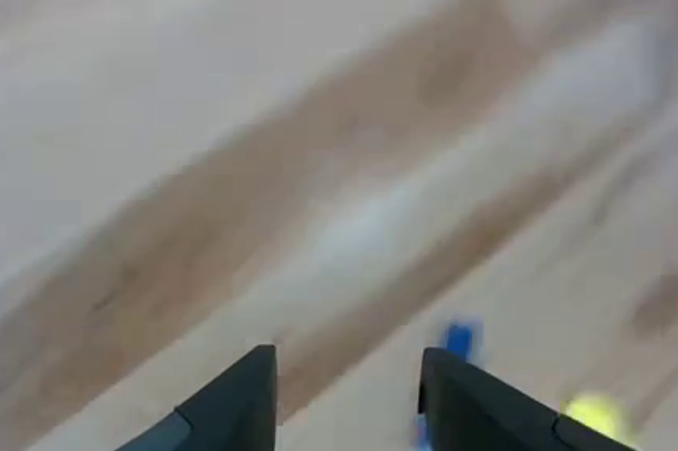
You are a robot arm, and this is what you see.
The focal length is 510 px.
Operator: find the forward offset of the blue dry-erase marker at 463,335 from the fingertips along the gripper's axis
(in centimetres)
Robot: 7.8 centimetres or so.
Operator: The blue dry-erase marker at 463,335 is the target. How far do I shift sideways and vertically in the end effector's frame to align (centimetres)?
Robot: Move the gripper 4.6 centimetres right and 2.7 centimetres down.
